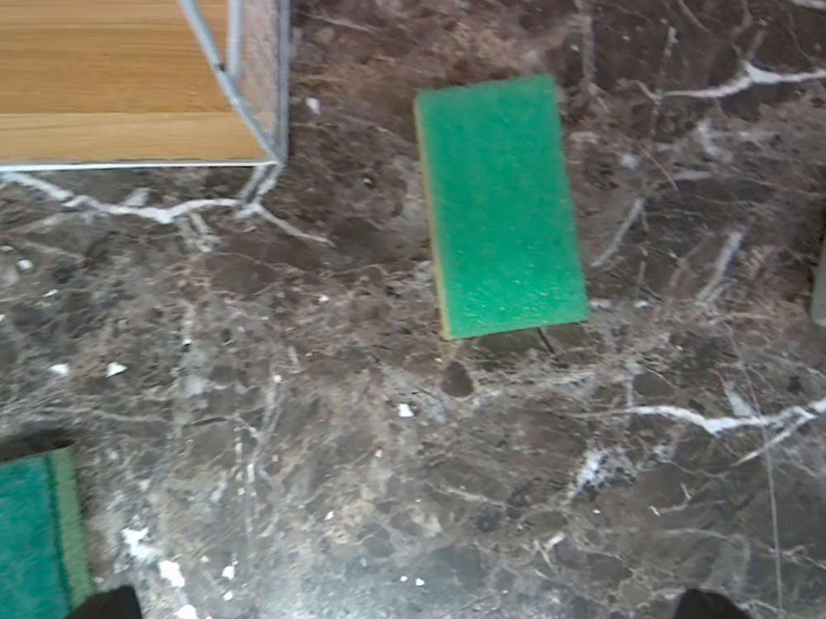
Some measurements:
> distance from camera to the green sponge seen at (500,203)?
27.5 centimeters.
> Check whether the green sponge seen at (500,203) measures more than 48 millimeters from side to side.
Yes.
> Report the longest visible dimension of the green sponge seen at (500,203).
11.6 centimeters.
